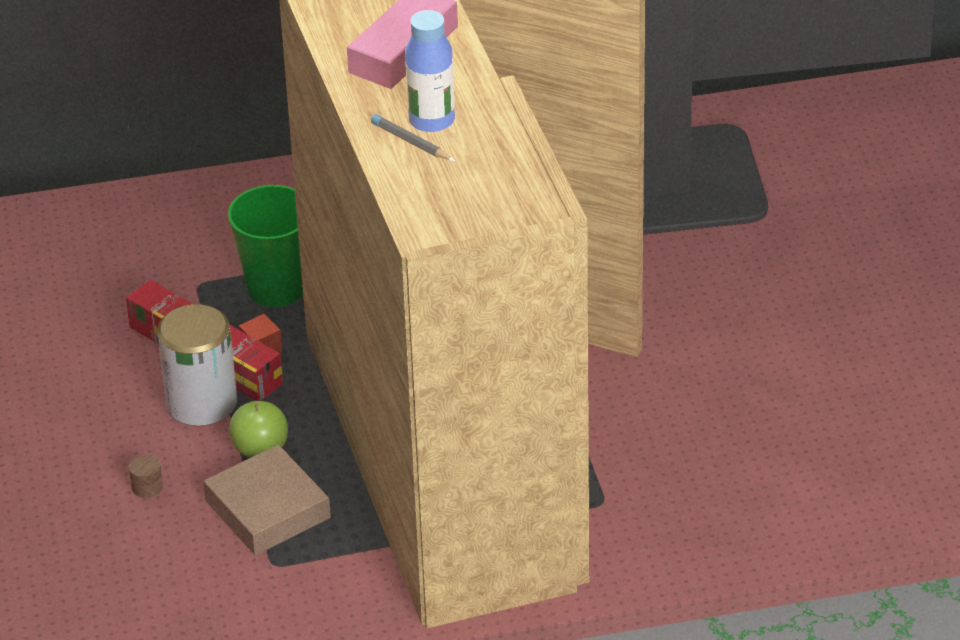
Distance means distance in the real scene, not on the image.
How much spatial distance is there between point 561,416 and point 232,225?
1.885 ft

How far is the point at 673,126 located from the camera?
364.0cm

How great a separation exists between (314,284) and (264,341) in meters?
0.118

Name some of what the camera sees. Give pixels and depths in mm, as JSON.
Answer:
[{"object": "cup", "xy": [268, 244], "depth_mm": 3517}, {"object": "block", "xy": [392, 39], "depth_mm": 3108}]

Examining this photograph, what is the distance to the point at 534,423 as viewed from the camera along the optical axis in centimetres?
309.9

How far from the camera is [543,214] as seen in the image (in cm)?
296.4

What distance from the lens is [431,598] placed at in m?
3.211

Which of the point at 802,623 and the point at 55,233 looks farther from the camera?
the point at 802,623

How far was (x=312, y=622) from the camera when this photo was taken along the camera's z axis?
3247mm

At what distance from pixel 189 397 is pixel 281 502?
0.568 feet

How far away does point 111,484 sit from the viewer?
11.144 ft

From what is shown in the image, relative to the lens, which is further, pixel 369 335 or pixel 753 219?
pixel 753 219

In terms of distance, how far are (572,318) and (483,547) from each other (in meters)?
0.282

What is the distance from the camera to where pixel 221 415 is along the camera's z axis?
3.452m

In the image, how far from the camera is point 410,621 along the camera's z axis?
127.73 inches

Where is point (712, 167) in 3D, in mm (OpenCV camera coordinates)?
(260, -171, 3736)

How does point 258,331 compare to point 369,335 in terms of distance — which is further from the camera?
point 258,331

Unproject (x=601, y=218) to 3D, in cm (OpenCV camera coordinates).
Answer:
(12.4, -10.4, 340.8)
